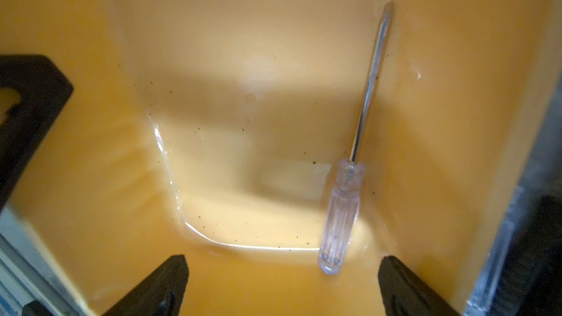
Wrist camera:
the screwdriver @ 350,174 target offset from the jaw tips: right by 4.3 centimetres, up by 1.8 centimetres, forward by 4.5 centimetres
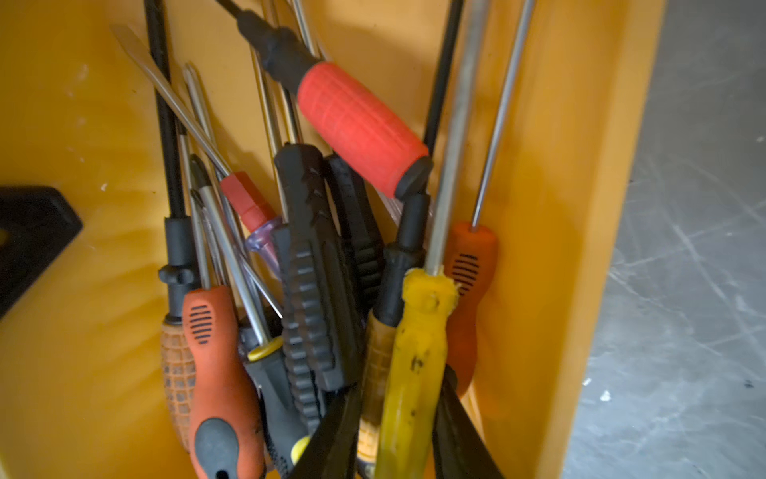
the long steel-shafted screwdriver @ 415,352 target offset from the jaw tips: right by 0.7 centimetres, up by 3.0 centimetres, back by 1.0 centimetres
